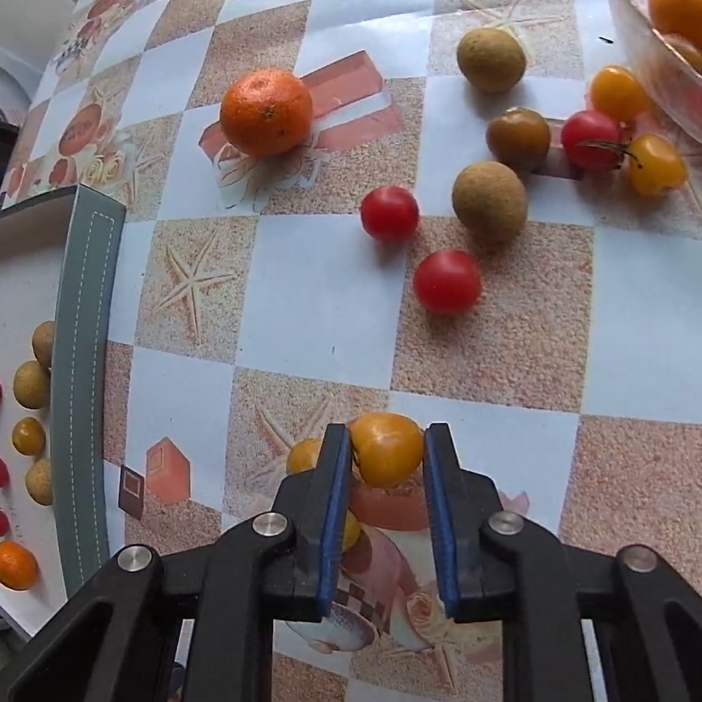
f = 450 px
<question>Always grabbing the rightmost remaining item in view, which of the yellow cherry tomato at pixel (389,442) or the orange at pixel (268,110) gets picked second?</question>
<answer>the orange</answer>
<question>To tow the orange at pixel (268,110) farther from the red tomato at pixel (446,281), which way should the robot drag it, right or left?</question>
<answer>left</answer>
